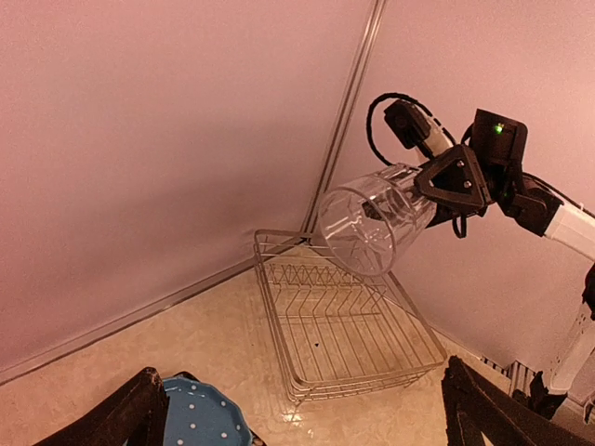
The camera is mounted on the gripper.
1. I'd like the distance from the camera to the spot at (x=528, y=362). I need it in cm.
roughly 68.7 cm
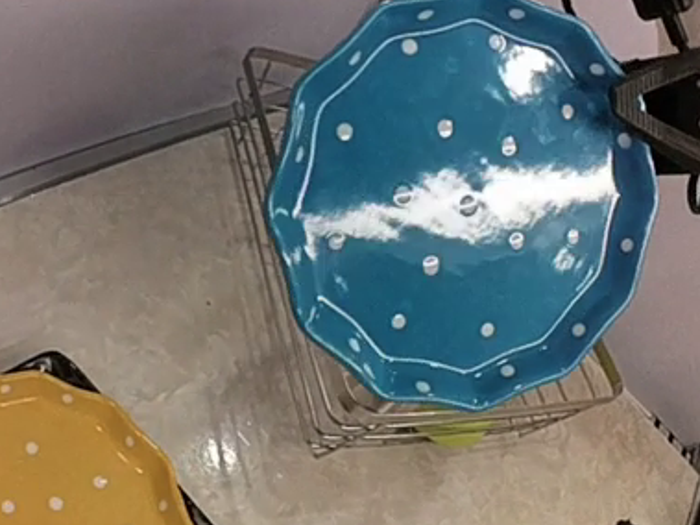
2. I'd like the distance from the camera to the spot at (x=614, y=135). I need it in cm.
roughly 30.6 cm
